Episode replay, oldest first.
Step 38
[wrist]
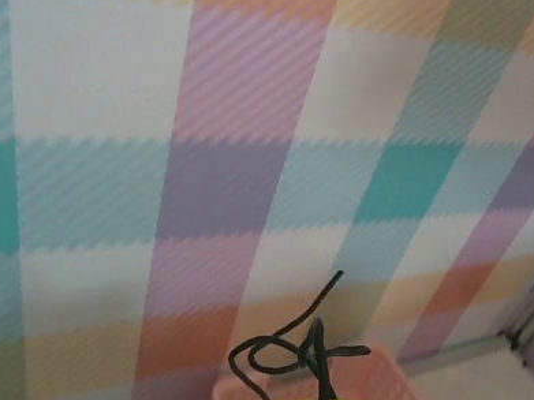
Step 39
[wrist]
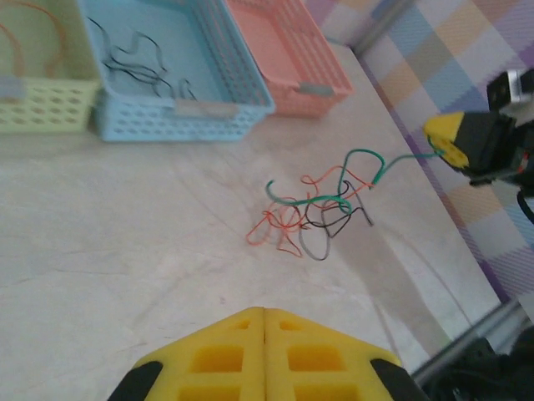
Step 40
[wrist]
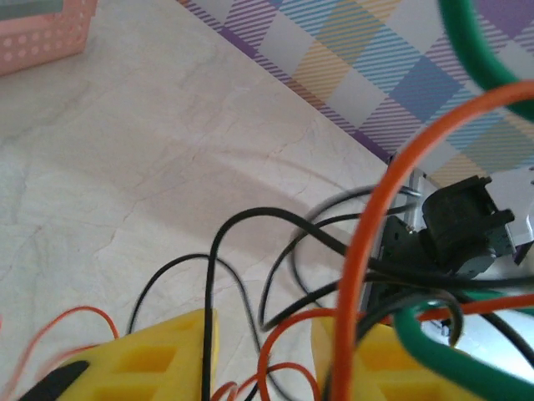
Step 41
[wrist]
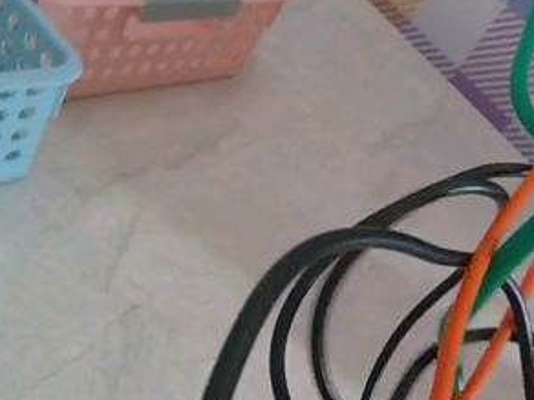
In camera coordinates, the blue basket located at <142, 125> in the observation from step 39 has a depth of 35.9cm.
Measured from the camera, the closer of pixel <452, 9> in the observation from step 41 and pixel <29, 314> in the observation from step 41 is pixel <29, 314> in the observation from step 41.
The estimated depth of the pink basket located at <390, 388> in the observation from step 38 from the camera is 58.0cm.
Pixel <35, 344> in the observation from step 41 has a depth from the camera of 34.4cm.
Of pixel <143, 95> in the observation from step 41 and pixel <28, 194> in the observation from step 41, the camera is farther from pixel <143, 95> in the observation from step 41.
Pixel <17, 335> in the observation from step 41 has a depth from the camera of 34.3cm.
